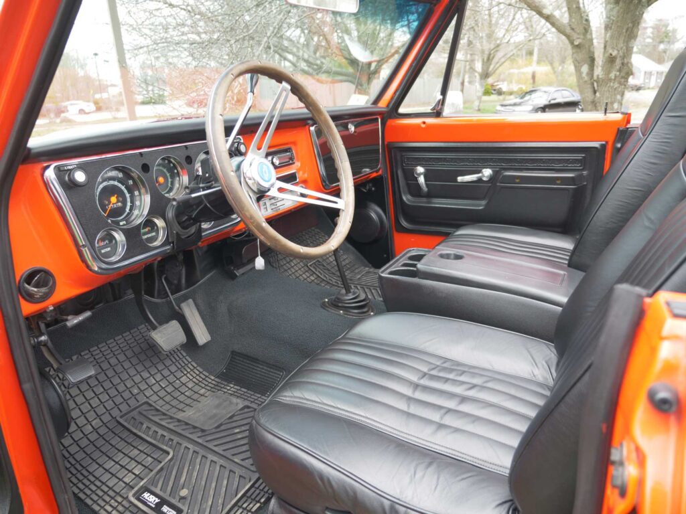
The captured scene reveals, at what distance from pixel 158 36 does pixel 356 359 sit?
1134 millimetres

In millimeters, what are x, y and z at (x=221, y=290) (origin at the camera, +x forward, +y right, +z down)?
(2145, -525, 146)

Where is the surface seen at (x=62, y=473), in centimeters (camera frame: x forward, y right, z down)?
(116, -66, 51)

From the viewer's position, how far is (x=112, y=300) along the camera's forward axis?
5.91ft

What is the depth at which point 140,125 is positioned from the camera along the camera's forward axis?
143 centimetres

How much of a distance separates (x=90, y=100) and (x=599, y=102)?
4009 mm

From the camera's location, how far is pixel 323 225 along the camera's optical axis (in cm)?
266

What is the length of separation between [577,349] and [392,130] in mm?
2013

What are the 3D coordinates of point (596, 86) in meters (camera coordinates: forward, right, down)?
(4.19, 2.14, -1.44)

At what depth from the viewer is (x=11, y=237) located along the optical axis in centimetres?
108

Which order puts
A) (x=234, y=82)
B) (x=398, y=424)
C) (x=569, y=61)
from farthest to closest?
(x=569, y=61)
(x=234, y=82)
(x=398, y=424)

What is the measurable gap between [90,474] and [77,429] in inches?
6.7

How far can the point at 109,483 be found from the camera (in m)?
1.41

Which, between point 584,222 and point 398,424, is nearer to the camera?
point 398,424

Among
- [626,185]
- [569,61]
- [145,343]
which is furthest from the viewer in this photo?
[569,61]

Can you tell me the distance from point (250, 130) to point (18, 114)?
36.6 inches

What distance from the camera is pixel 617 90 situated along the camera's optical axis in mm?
4008

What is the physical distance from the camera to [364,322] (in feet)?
4.69

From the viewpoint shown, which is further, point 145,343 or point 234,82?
point 145,343

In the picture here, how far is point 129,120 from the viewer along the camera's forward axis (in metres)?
1.45

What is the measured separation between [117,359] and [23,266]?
28.2 inches

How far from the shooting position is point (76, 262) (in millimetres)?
1229
